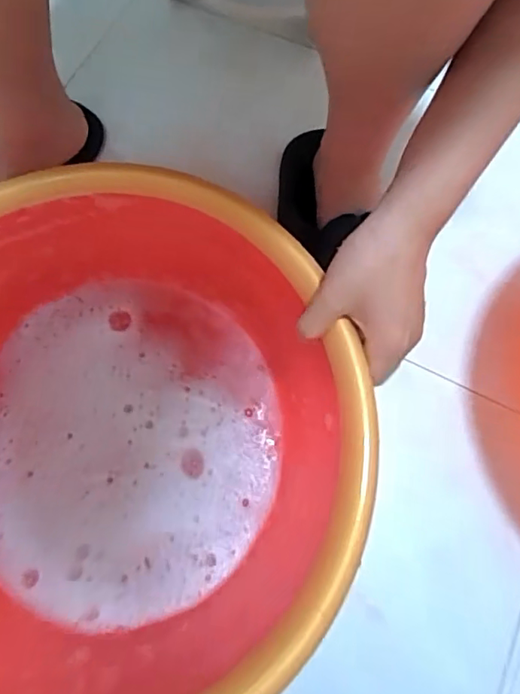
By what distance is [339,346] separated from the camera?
0.380 meters

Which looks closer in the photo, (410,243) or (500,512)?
(410,243)

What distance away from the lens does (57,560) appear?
1.456 ft

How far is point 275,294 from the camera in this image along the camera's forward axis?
0.438m

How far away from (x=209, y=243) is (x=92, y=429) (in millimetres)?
190

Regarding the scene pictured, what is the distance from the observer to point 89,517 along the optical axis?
45.3cm

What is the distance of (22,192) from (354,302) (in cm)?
26.4

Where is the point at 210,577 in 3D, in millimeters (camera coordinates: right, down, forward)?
(-41, 172, 448)

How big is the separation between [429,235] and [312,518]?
19.9 cm

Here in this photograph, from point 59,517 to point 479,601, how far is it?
0.335 metres

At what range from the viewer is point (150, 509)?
1.507ft

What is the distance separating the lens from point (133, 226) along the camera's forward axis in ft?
1.480

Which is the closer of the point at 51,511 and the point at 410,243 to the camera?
the point at 410,243

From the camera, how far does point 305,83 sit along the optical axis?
584 mm

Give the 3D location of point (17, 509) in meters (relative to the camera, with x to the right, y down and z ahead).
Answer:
(-0.200, 0.130, 0.451)

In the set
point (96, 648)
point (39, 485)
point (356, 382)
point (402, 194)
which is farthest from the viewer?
point (39, 485)

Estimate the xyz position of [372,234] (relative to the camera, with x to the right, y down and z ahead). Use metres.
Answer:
(0.070, -0.073, 0.348)

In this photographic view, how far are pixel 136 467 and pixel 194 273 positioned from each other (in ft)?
0.561

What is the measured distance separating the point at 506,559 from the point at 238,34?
1.932ft

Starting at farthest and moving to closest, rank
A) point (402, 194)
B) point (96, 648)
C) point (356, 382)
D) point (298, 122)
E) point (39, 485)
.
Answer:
point (298, 122) > point (39, 485) > point (96, 648) > point (356, 382) > point (402, 194)

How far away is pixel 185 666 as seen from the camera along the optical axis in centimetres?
37.7

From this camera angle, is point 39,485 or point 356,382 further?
point 39,485

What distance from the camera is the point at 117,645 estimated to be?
41.7cm
